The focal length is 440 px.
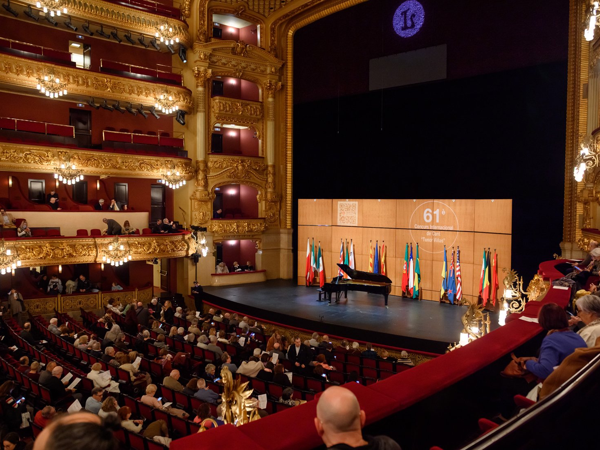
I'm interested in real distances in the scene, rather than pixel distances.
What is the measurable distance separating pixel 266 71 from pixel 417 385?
1975 centimetres

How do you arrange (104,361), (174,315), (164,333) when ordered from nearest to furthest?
1. (104,361)
2. (164,333)
3. (174,315)

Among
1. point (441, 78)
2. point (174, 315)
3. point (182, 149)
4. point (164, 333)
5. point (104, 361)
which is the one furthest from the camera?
point (182, 149)

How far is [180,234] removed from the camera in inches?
695

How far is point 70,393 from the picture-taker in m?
6.74

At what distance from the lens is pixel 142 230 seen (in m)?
17.1

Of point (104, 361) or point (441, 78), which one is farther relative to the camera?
point (441, 78)

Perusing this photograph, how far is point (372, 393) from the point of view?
225 centimetres

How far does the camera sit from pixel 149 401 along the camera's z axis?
6163mm

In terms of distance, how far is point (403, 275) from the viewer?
55.9 feet

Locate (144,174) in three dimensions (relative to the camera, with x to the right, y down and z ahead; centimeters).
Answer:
(-601, -197, 1723)

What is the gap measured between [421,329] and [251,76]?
13611mm

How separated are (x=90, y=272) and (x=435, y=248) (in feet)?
44.1

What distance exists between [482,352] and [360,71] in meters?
16.7

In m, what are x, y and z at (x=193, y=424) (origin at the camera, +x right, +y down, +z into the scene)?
(-1.25, 2.36, 5.25)

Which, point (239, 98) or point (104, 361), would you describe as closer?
point (104, 361)

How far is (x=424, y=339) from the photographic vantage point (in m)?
11.1

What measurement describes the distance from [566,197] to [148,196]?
51.6 feet

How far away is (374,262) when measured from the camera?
57.6 feet

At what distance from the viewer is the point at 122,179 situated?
18660mm

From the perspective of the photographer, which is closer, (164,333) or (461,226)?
(164,333)

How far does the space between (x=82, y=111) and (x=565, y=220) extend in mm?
17840

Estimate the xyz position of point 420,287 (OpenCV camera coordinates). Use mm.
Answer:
(4560, 2372, 16741)
